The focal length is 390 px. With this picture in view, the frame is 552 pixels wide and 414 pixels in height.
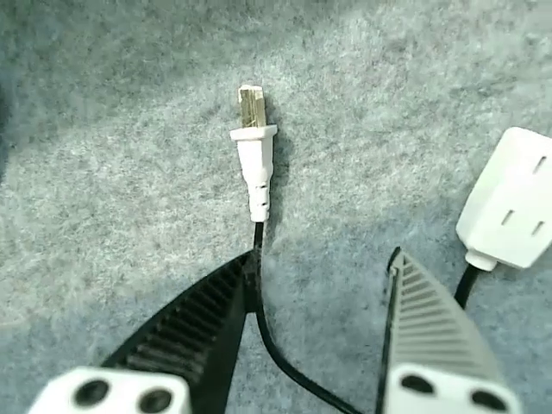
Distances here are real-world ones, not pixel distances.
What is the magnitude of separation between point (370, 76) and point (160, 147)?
0.308 ft

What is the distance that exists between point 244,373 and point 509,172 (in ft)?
0.48

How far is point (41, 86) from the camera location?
0.559 ft

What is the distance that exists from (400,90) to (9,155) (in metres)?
0.17

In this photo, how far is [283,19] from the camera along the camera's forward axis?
0.16 m

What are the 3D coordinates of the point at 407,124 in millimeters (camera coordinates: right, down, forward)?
(54, -34, 162)

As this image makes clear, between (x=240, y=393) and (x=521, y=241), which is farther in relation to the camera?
(x=240, y=393)

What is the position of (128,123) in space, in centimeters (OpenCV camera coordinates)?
(-6.5, -3.6, 17.0)

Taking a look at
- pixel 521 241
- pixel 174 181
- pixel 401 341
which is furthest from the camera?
pixel 174 181

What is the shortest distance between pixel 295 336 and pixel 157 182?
0.10 meters

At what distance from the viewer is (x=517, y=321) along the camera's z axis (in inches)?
6.97

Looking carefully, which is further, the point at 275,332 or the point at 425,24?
the point at 275,332

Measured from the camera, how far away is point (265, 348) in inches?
7.46

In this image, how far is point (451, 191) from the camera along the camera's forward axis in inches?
6.55

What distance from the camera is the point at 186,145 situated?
0.17 meters

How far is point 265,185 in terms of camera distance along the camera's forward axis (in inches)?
6.58

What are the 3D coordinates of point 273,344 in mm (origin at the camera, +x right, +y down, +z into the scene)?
(-1, 66, 189)

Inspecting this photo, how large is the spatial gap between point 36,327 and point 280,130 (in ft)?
0.52

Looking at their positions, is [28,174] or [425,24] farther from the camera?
[28,174]

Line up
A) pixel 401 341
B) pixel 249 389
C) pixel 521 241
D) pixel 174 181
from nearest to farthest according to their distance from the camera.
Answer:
pixel 401 341 → pixel 521 241 → pixel 174 181 → pixel 249 389

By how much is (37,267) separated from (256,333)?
0.363 feet

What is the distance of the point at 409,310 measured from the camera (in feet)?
0.33

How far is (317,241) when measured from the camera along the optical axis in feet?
0.57
